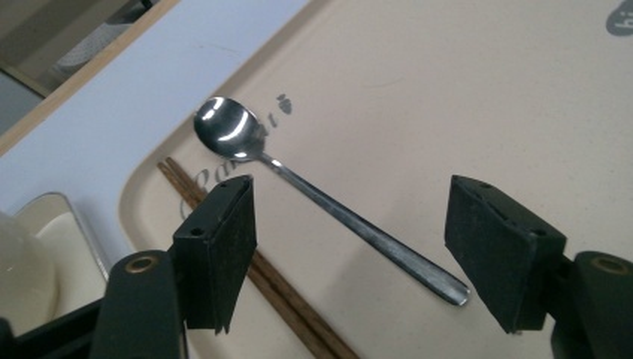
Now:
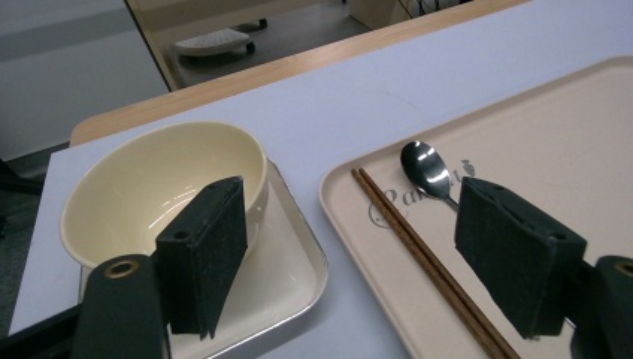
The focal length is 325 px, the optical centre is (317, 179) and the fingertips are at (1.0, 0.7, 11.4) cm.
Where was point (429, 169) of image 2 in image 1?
[221, 126]
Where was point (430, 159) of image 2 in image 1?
[219, 113]
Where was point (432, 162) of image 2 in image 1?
[222, 116]
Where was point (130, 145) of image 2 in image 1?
out of view
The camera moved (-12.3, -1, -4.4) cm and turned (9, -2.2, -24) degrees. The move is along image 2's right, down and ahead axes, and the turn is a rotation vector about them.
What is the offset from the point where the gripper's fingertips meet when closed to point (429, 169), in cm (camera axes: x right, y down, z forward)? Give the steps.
Match in image 1: (221, 126)
Lens distortion: small
Corrected for the turn = (221, 126) rotated by (-9, 2.2, 24) degrees = (254, 146)
Shift in x = 254 - 429 = -175 px
Pixels from centre = 254 - 317 = -63 px
Depth = (focal length · move right - pixels from centre · move ahead) / shift = (325 · (-12.3) - (-63) · (-4.4)) / (-175) = (-3997.5 - 277.2) / (-175) = -4274.7 / (-175) = 24.4 cm
Right of the camera = (x - centre x) · depth / focal length = (429 - 317) · 24.4 / 325 = 8.4 cm
Down from the camera = (y - centre y) · depth / focal length = (169 - 179) · 24.4 / 325 = -0.8 cm
From the fingertips = (right, down, depth) - fingertips = (8.4, -0.8, 24.4) - (1.0, 0.7, 11.4) = (7.4, -1.5, 13.0) cm
Between the fingers? no
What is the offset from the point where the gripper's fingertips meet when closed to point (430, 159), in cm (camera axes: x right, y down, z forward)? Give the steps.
Match in image 1: (219, 113)
Lens distortion: small
Corrected for the turn = (219, 113) rotated by (-9, 2.2, 24) degrees = (258, 134)
Shift in x = 258 - 430 = -172 px
Pixels from centre = 258 - 317 = -59 px
Depth = (focal length · move right - pixels from centre · move ahead) / shift = (325 · (-12.3) - (-59) · (-4.4)) / (-172) = (-3997.5 - 259.6) / (-172) = -4257.1 / (-172) = 24.8 cm
Right of the camera = (x - centre x) · depth / focal length = (430 - 317) · 24.8 / 325 = 8.6 cm
Down from the camera = (y - centre y) · depth / focal length = (159 - 179) · 24.8 / 325 = -1.5 cm
From the fingertips = (right, down, depth) - fingertips = (8.6, -1.5, 24.8) - (1.0, 0.7, 11.4) = (7.6, -2.2, 13.4) cm
Between the fingers? no
